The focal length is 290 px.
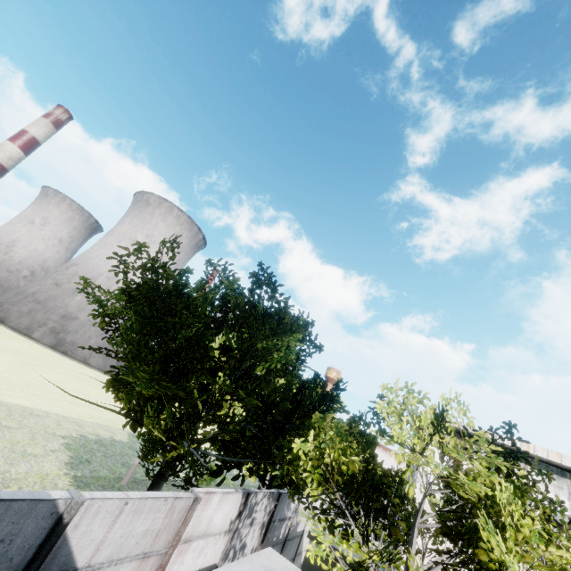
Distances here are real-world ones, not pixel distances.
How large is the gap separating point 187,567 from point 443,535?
5.91 m

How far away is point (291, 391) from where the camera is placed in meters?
8.52

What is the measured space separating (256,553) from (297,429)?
105 inches

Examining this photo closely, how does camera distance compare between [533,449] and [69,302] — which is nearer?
[533,449]

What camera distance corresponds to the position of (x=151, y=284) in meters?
7.43

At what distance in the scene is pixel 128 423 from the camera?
852 centimetres

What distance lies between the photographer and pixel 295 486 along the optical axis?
50.9ft

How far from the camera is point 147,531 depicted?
4.91m

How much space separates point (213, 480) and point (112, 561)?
5992mm

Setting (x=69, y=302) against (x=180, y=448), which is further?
(x=69, y=302)

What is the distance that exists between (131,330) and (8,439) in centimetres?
1279

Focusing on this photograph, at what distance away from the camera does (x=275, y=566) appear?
5.25 meters

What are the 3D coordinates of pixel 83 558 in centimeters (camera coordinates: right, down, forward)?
(-282, 381, 398)

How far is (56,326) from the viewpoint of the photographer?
56719mm

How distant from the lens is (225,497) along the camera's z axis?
7.17m

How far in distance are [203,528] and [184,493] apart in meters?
1.79

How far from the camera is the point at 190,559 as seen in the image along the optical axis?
6.40 metres

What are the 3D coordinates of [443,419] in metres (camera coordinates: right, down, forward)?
(3.44, 2.92, 6.21)

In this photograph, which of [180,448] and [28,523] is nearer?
[28,523]

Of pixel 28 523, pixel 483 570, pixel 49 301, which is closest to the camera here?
pixel 28 523

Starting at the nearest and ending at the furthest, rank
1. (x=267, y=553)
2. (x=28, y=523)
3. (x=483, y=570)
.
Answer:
(x=28, y=523)
(x=267, y=553)
(x=483, y=570)

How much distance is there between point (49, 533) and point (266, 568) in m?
3.51

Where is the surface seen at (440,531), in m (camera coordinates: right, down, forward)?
(4.19, 6.66, 7.73)
